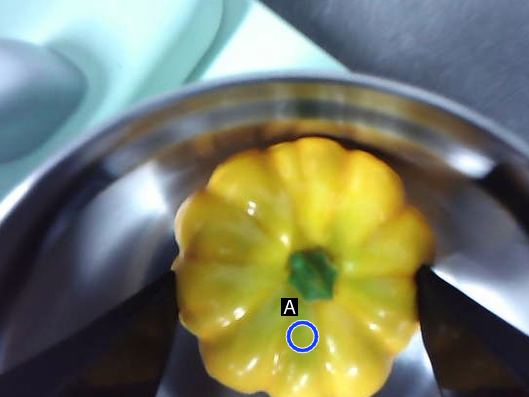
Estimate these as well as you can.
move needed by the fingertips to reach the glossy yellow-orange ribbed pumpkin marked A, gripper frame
The displacement from the fingertips to the glossy yellow-orange ribbed pumpkin marked A in the end-effector frame is 0.001 m right, 0.009 m down and 0.010 m back.

